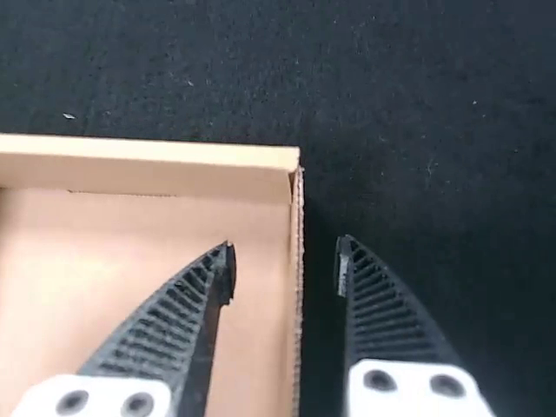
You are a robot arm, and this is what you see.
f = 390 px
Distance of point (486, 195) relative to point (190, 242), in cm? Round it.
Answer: They're about 13 centimetres apart.
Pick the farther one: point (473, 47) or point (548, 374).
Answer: I'd go with point (473, 47).
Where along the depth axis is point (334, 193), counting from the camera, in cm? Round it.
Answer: Roughly 18 centimetres from the viewpoint.
